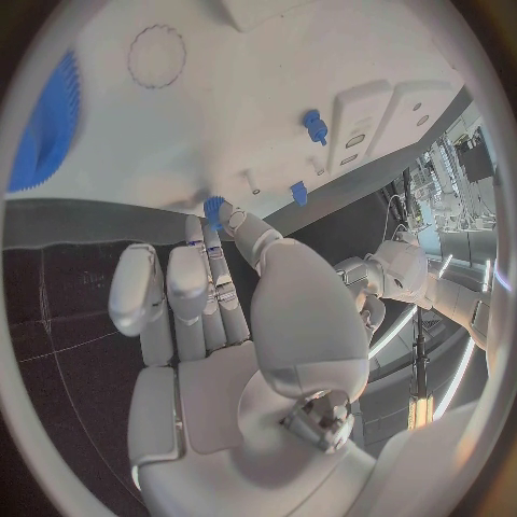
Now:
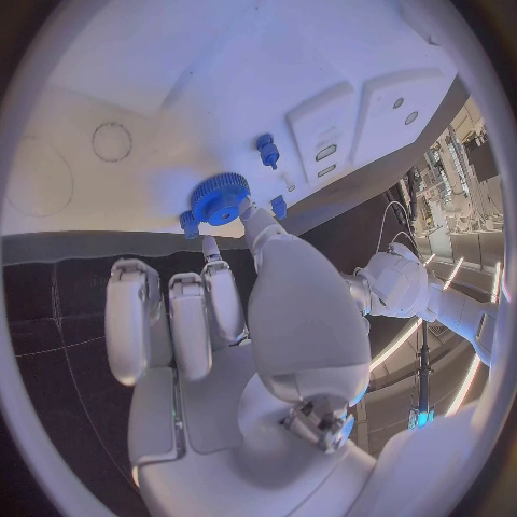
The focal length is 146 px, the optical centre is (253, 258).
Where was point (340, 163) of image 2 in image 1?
[361, 153]
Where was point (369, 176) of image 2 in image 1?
[376, 170]
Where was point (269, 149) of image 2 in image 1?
[318, 125]
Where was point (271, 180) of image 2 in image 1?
[300, 163]
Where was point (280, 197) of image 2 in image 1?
[301, 183]
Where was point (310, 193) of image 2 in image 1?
[324, 182]
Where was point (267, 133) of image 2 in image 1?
[316, 109]
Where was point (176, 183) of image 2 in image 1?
[211, 144]
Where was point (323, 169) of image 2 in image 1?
[347, 158]
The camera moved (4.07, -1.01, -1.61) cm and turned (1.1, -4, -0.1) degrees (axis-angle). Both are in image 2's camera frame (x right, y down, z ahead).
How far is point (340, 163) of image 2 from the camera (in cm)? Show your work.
Match in image 1: (361, 153)
Lens distortion: too large to triangulate
Depth by eye ≈ 14.6 cm
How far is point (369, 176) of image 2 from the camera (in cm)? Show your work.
Match in image 1: (376, 170)
Lens distortion: too large to triangulate
Depth by eye ≈ 23.5 cm
